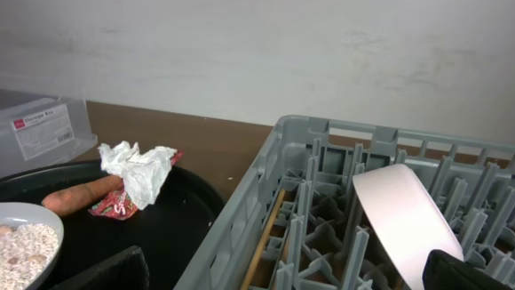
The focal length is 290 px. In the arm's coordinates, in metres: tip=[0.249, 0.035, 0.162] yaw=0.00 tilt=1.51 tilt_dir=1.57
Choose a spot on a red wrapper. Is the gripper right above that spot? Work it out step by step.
Red wrapper: pixel (117, 207)
Where the gripper would land: below the image
Offset right in the image ≈ -0.198 m
Offset up in the image ≈ 0.220 m
Image right, in the arm's axes = (cos(yaw), sin(yaw)) = (cos(0.00), sin(0.00)) = (1.000, 0.000)
Image up, in the arm's axes = (-sin(yaw), cos(yaw)) = (0.000, 1.000)
Move = offset right * image right + offset up * image up = -0.198 * (1.000, 0.000) + 0.220 * (0.000, 1.000) = (-0.198, 0.220) m
Goal = tip + move = (0.249, 0.035) + (-0.198, 0.220) = (0.051, 0.255) m
Length of the move = sqrt((-0.198)^2 + 0.220^2) = 0.296 m
Lined up (within 0.02 m)? 0.296 >= 0.02, so no
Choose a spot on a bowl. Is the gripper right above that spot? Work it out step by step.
Bowl: pixel (411, 228)
Where the gripper would land: below the image
Offset right in the image ≈ 0.106 m
Offset up in the image ≈ 0.106 m
Image right, in the arm's axes = (cos(yaw), sin(yaw)) = (cos(0.00), sin(0.00)) = (1.000, 0.000)
Image up, in the arm's axes = (-sin(yaw), cos(yaw)) = (0.000, 1.000)
Move = offset right * image right + offset up * image up = 0.106 * (1.000, 0.000) + 0.106 * (0.000, 1.000) = (0.106, 0.106) m
Goal = tip + move = (0.249, 0.035) + (0.106, 0.106) = (0.355, 0.141) m
Length of the move = sqrt(0.106^2 + 0.106^2) = 0.150 m
Lined up (within 0.02 m)? 0.150 >= 0.02, so no
